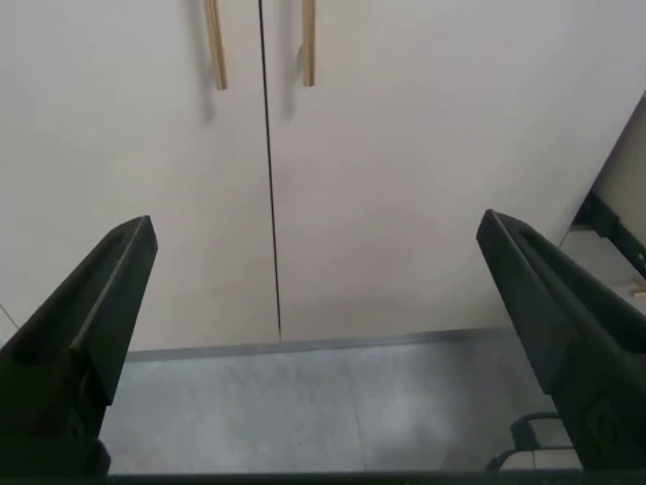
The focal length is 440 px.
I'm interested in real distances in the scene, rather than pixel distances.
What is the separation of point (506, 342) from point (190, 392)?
0.628m

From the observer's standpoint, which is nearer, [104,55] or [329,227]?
[104,55]

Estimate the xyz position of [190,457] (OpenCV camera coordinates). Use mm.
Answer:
(-222, 359, 713)

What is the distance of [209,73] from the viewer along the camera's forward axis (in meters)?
0.416

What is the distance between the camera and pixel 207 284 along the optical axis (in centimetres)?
62.6

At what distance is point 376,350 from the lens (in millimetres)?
888

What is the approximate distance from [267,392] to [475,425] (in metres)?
0.374

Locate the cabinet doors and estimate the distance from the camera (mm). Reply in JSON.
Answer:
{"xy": [397, 160], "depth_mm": 522}

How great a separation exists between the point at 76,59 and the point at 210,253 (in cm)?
27.9

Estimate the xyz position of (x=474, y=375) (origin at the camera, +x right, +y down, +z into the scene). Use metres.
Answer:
(0.285, 0.252, 0.858)

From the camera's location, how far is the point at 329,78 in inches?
17.34

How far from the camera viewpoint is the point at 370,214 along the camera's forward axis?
57.4cm

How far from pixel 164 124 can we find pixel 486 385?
727mm

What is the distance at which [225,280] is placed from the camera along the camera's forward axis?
24.67 inches

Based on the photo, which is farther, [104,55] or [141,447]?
[141,447]

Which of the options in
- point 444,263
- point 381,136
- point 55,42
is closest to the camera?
point 55,42

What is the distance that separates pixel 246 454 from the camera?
0.726 meters

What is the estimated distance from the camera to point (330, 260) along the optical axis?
627 millimetres
